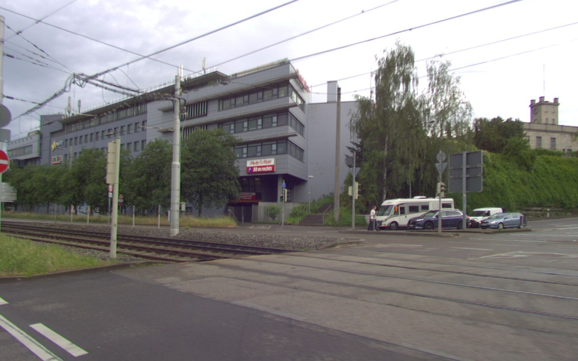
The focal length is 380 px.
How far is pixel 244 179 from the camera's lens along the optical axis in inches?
2403

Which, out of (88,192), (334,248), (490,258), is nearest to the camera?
(490,258)

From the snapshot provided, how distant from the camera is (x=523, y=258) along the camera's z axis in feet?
37.8

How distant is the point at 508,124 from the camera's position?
60.6 metres

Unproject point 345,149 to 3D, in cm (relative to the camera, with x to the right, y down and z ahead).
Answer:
(840, -452, 5695)

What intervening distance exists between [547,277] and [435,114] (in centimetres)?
3604

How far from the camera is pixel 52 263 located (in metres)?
8.15

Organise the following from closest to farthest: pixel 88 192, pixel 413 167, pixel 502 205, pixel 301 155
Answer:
pixel 413 167 → pixel 502 205 → pixel 88 192 → pixel 301 155

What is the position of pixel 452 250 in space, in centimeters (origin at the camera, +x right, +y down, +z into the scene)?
(608, 255, 1425)

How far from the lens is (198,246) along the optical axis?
17.5m

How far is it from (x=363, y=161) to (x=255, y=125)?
17.9m

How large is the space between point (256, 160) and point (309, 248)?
1437 inches

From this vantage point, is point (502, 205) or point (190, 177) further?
point (502, 205)

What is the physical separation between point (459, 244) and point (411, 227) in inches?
472

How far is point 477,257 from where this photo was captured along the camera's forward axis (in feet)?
39.0

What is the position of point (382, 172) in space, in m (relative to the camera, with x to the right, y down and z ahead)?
(9.64, -0.78, 39.55)

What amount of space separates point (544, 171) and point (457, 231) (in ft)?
120

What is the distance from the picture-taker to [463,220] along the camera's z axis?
26874mm

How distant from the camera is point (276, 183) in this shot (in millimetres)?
59262

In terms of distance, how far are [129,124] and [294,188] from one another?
37.1 metres

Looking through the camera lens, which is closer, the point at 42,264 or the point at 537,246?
the point at 42,264

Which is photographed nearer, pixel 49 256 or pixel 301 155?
pixel 49 256

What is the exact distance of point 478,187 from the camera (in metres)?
26.7
